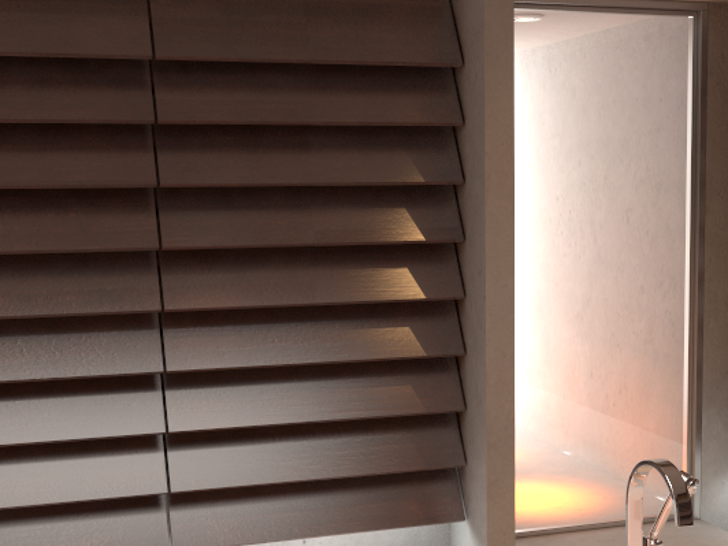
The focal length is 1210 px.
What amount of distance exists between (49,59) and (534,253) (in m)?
1.82

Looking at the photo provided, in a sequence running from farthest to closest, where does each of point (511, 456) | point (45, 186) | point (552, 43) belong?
point (552, 43)
point (511, 456)
point (45, 186)

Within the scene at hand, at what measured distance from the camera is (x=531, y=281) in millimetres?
4457

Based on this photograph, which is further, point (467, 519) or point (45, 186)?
point (467, 519)

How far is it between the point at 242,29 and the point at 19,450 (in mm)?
1453

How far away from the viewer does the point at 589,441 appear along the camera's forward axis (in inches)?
180

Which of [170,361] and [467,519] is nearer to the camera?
[170,361]

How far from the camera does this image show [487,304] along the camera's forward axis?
384 centimetres

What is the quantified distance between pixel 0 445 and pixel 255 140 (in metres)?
1.20

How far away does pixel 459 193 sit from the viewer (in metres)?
4.04

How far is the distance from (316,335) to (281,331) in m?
0.12

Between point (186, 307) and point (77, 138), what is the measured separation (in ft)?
1.96

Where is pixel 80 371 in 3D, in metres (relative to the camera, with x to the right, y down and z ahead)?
(-0.85, 0.30, 3.69)

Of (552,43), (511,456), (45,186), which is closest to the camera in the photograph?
(45,186)

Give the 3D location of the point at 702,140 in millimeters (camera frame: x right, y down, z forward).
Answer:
(1293, -507, 4579)

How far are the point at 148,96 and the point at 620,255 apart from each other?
6.14 feet

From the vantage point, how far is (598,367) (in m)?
4.56

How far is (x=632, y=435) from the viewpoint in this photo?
15.2 feet

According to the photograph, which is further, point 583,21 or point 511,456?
point 583,21

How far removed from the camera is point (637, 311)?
4.59 meters

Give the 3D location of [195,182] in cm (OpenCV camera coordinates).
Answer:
(-51, -27, 374)

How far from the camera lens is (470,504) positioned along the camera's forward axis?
13.3 ft

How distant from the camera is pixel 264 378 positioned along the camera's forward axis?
3918 millimetres
